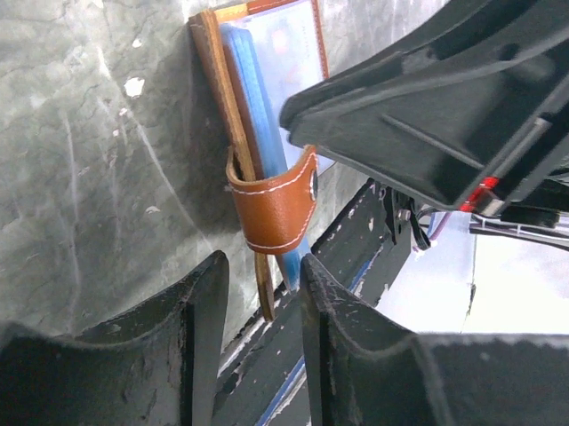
camera depth of the snap strap at column 276, row 206 - 14.2 centimeters
depth to point column 172, row 212 - 16.1 centimeters
camera range to point column 486, row 202 - 16.7 centimeters
more distant: point column 346, row 61 or point column 264, row 72 - point column 346, row 61
greater camera distance (point column 199, row 189, point column 137, row 116) - point column 199, row 189
